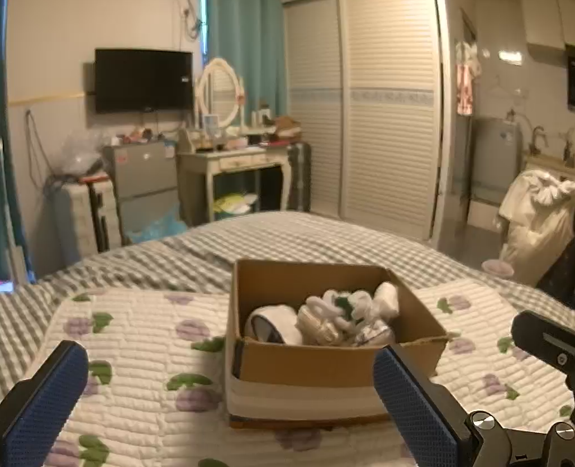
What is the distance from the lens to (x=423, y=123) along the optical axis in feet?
7.25

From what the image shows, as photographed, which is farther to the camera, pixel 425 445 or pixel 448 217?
pixel 448 217

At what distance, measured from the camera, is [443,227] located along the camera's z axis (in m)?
2.39

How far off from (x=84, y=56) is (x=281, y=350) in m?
2.20

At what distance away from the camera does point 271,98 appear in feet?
9.25

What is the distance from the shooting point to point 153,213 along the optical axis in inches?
75.52

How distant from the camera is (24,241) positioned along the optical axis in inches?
63.79

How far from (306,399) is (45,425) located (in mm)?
257

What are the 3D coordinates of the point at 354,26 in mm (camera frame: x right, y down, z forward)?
(584, -1592, 2304)

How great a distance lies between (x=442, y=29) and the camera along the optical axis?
74.64 inches

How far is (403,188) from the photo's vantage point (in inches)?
96.47

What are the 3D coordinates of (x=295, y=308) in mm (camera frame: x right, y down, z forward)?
(13, 101, 465)

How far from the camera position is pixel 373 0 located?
6.941ft

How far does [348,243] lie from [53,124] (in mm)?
1868

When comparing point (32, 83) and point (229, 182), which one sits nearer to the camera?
point (32, 83)

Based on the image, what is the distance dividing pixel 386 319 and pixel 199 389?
23.8cm

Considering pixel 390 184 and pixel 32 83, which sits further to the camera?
pixel 390 184
